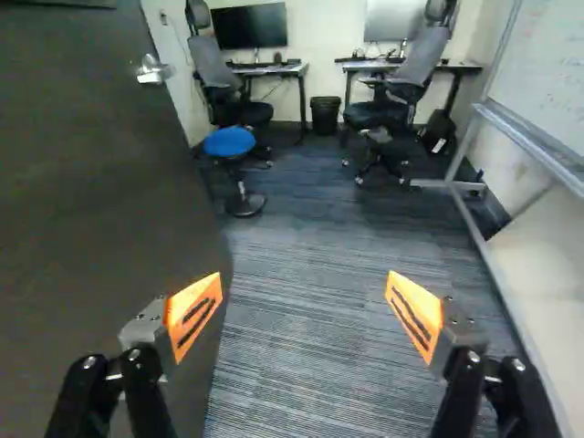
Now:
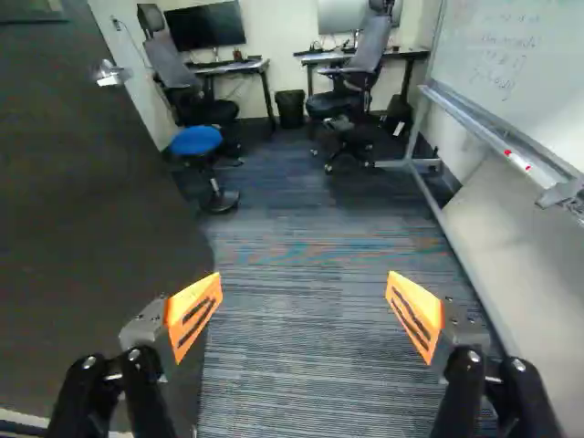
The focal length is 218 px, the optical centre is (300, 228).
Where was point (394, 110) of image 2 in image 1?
[435, 126]
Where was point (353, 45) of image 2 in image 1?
[399, 54]
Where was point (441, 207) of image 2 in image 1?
[485, 239]
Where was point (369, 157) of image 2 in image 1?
[404, 173]
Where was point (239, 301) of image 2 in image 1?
[254, 316]
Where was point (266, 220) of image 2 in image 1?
[290, 230]
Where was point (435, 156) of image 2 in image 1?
[479, 180]
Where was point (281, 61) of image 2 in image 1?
[321, 66]
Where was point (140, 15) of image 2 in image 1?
[188, 10]
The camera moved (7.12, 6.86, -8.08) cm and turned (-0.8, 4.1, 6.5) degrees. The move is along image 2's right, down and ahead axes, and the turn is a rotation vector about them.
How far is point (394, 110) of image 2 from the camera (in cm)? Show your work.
Match in image 1: (435, 126)
Lens distortion: small
Without the rotation = (435, 126) rotated by (0.8, -4.1, -6.5) degrees = (403, 113)
Parallax in x = 403 - 394 = 9 px, too small to triangulate
Estimated depth ≈ 246.7 cm
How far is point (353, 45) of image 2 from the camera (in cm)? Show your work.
Match in image 1: (399, 54)
Lens distortion: small
Without the rotation = (399, 54) rotated by (0.8, -4.1, -6.5) degrees = (362, 44)
Parallax in x = 362 - 353 = 9 px, too small to triangulate
Estimated depth ≈ 238.0 cm
